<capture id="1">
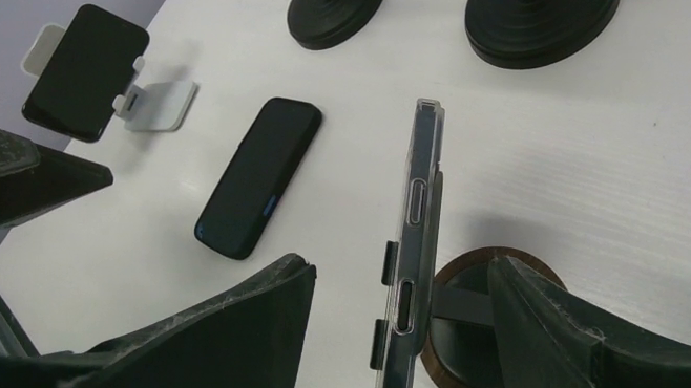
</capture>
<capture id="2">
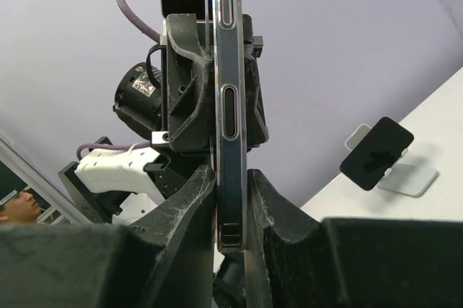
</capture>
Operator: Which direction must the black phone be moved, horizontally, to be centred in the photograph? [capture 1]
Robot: right
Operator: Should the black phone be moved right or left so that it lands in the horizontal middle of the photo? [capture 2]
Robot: left
